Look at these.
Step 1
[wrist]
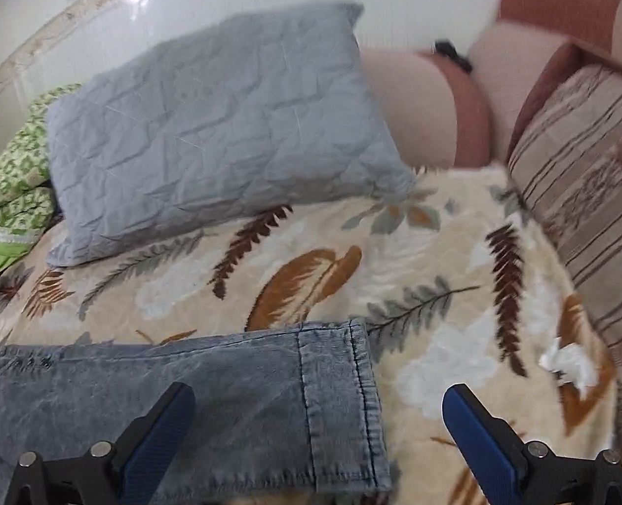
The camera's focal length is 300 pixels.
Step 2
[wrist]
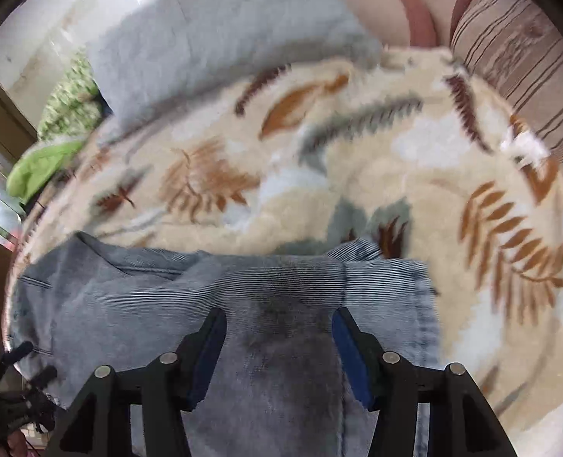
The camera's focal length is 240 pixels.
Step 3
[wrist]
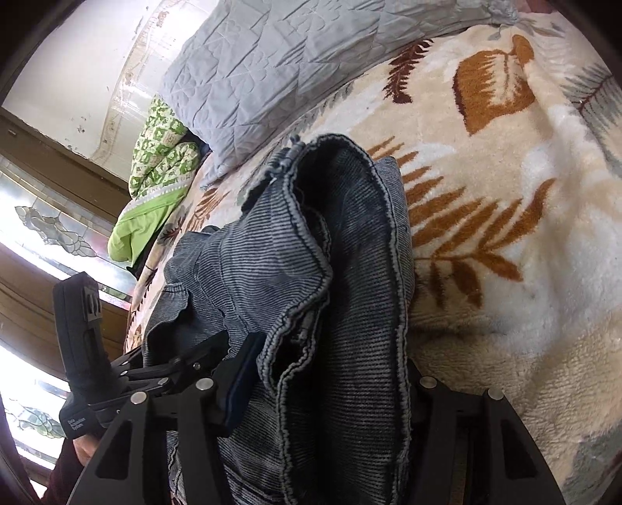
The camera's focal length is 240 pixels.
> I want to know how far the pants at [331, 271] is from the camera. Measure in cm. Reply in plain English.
About 8.5 centimeters.
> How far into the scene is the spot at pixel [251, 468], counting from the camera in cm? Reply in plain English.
Maybe 8.3 centimeters.
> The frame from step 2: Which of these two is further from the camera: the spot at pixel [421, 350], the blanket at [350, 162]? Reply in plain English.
The farther one is the blanket at [350, 162].
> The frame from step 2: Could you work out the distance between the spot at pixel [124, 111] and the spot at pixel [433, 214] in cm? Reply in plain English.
It's about 57.4 centimeters.
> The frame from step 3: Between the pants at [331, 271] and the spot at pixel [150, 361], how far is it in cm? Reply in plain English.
I'd say 18.7 centimeters.
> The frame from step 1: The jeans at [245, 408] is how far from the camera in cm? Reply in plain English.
Its depth is about 22.1 centimeters.
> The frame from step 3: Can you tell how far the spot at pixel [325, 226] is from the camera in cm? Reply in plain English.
The camera is 9.4 centimeters from the spot at pixel [325, 226].
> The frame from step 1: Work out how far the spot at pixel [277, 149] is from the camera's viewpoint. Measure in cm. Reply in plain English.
It's about 40.5 centimeters away.
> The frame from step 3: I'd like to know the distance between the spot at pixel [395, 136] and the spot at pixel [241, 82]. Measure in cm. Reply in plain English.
It's about 27.8 centimeters.
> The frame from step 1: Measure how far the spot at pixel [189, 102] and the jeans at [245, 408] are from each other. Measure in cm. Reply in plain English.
Somewhere around 42.8 centimeters.
